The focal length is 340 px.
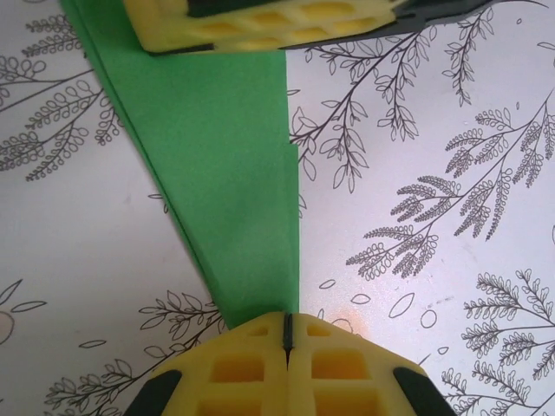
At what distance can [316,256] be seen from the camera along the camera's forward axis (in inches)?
3.96

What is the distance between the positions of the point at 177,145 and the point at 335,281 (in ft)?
0.196

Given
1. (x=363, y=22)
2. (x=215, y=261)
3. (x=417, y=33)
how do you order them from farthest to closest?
(x=417, y=33) → (x=215, y=261) → (x=363, y=22)

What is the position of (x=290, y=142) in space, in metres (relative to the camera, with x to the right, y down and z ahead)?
(0.003, -0.020, 0.101)

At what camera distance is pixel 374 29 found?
3.00 inches

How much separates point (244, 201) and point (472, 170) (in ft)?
0.273

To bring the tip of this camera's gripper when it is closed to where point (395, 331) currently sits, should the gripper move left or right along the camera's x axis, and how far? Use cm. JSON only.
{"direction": "right", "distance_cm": 3.4}

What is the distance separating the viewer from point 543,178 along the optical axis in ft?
0.423

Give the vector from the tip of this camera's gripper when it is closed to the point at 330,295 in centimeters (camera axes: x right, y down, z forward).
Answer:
(1.3, -0.8, 0.7)

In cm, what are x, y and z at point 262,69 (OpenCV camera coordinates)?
(-0.5, -4.0, 9.7)

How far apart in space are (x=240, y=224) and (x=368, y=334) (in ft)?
0.171

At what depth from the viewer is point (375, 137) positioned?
109 millimetres

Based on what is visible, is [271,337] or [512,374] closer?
[271,337]

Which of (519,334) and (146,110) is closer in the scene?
(146,110)

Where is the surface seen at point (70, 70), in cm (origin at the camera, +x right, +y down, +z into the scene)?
(-5.4, -3.5, 8.5)

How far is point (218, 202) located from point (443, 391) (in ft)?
0.312

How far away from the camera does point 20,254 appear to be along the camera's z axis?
8.0 cm

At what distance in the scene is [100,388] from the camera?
0.082 meters

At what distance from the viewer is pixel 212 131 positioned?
0.302 feet

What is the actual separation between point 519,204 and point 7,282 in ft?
0.528

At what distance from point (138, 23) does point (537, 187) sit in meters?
0.145

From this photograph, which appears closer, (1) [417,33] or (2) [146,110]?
(2) [146,110]

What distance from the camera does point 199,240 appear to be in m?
0.090

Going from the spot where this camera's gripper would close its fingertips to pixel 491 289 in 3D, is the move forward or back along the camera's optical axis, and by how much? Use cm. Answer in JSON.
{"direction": "forward", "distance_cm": 2.4}

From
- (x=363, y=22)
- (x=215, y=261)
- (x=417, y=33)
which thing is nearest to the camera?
(x=363, y=22)

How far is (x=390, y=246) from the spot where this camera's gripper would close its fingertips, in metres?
0.043

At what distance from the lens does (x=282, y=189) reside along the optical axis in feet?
0.320
